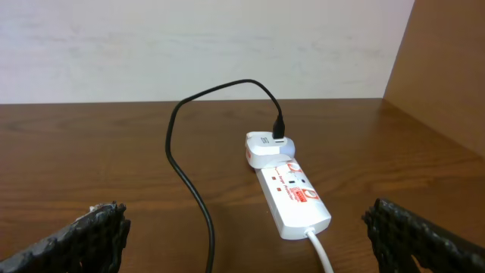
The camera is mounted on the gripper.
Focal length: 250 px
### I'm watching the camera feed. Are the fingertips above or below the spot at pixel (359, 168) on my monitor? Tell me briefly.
The fingertips appear below the spot at pixel (359, 168) in the picture.

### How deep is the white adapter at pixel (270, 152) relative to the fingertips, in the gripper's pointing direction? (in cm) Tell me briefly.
The white adapter at pixel (270, 152) is 23.2 centimetres ahead.

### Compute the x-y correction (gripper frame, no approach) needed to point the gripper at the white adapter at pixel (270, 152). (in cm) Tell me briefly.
Shift 4.0 centimetres to the right and 9.3 centimetres down.

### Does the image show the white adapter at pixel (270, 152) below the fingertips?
No.

